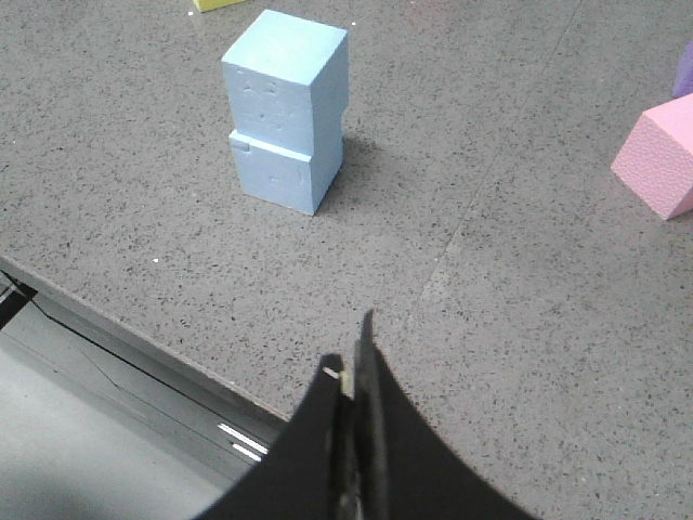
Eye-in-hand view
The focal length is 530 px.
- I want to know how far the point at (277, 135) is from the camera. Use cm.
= 35.5
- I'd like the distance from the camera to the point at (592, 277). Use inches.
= 14.7
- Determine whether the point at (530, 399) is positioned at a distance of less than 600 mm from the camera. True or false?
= True.
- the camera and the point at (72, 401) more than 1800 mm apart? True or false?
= False.
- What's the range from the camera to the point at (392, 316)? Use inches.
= 14.0
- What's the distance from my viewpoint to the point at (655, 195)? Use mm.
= 401
